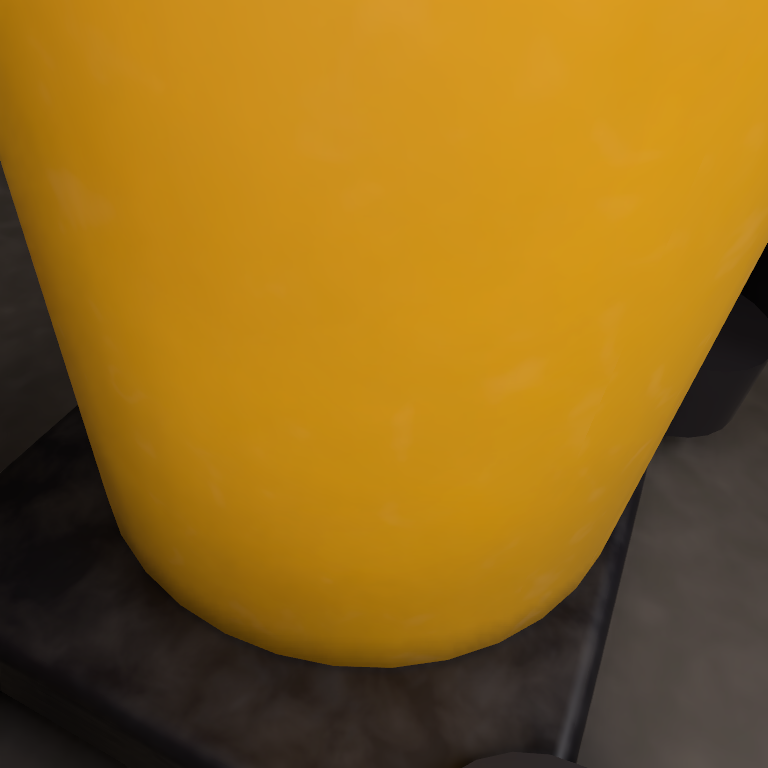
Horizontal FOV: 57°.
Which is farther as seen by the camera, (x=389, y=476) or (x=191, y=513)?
(x=191, y=513)

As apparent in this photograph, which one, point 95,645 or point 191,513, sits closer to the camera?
point 191,513

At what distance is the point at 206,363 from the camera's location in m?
0.307

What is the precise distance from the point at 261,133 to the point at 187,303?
88mm

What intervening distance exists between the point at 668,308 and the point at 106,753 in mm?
499

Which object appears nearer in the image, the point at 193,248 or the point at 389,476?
the point at 193,248

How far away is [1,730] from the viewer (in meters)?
0.544

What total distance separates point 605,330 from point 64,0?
0.230 metres

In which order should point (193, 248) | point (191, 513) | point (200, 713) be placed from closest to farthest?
point (193, 248)
point (191, 513)
point (200, 713)

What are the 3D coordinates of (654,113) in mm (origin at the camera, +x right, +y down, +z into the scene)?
(87, -87, 225)

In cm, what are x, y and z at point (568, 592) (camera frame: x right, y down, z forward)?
(13.9, 15.7, 52.7)

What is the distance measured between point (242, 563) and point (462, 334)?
0.220 metres

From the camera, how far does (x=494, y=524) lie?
377 mm

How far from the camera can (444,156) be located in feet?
0.733

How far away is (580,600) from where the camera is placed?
1.742ft

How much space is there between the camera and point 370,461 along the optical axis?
1.077ft

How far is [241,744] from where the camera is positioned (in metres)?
0.439

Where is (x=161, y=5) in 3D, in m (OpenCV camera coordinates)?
(-0.066, -0.112, 0.207)

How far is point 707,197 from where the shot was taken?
0.865 feet

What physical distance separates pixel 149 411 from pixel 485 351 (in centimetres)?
17.7

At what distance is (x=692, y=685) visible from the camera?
61.5 cm

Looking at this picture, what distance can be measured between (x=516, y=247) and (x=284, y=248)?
83 millimetres

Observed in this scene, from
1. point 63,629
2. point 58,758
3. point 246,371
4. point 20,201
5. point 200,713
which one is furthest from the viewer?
point 58,758
